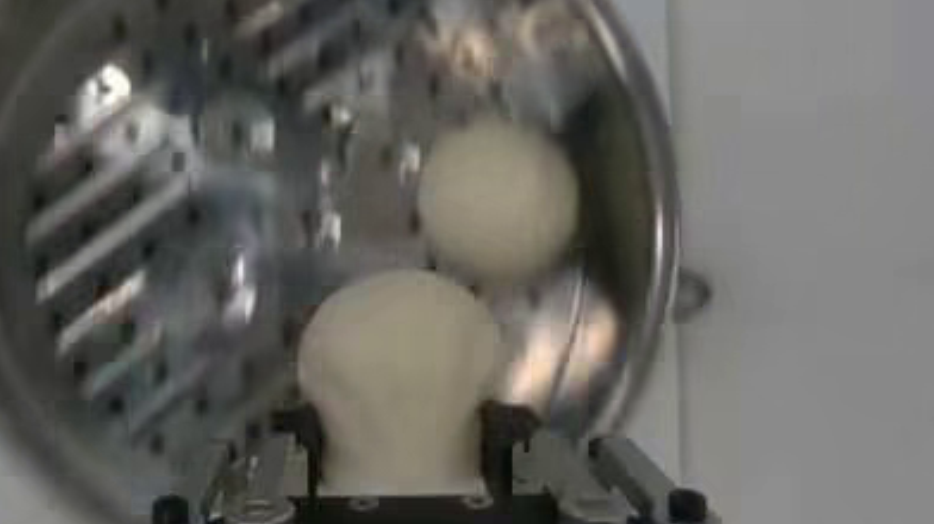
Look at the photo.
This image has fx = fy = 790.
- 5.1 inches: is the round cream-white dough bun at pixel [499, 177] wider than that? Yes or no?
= No.
